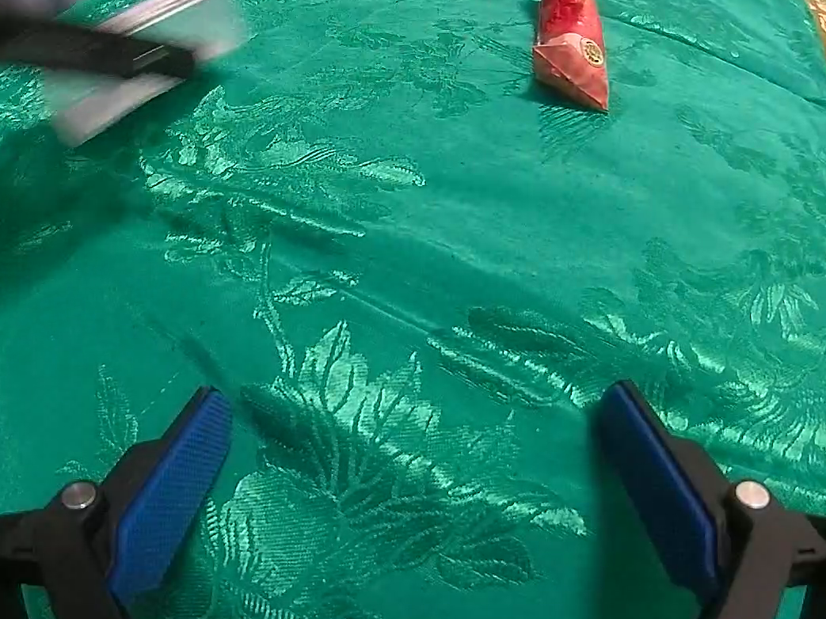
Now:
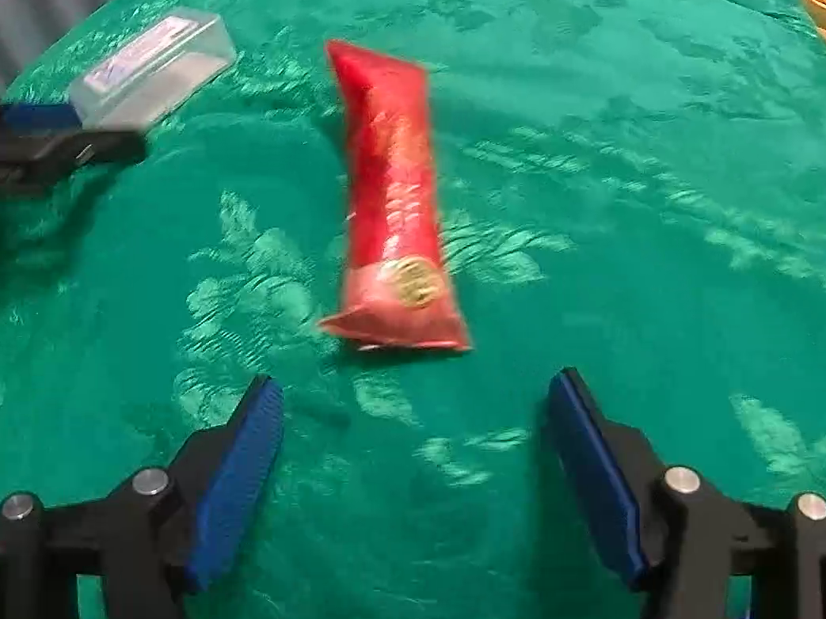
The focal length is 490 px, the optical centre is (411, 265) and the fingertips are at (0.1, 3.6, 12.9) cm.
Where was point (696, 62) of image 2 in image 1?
[744, 174]
